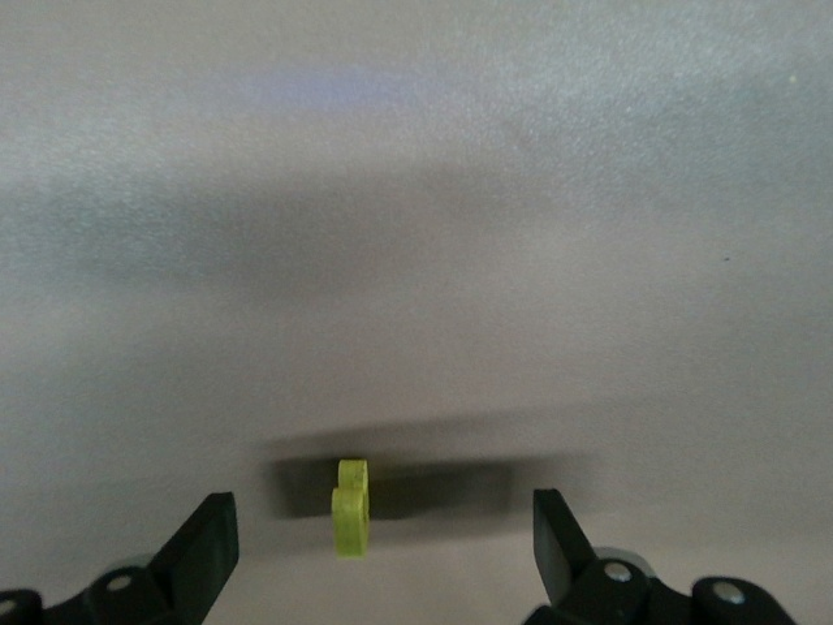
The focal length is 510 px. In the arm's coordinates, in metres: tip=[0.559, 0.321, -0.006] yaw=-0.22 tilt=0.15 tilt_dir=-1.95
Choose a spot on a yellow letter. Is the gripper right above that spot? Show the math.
Yellow letter: pixel (350, 505)
Where the gripper would land: (386, 497)
Offset right in the image: about -0.008 m
Offset up in the image: about 0.013 m
Image right, in the arm's axes = (cos(yaw), sin(yaw)) = (cos(-0.22), sin(-0.22)) = (0.976, -0.218)
Image up, in the arm's axes = (-sin(yaw), cos(yaw)) = (0.218, 0.976)
Move = offset right * image right + offset up * image up = -0.008 * (0.976, -0.218) + 0.013 * (0.218, 0.976) = (-0.005, 0.014) m
New position = tip + move = (0.559, 0.321) + (-0.005, 0.014) = (0.554, 0.335) m
Distance to move = sqrt((-0.005)^2 + 0.014^2) = 0.015 m
Lined up (within 0.02 m)? 0.015 < 0.02, so yes
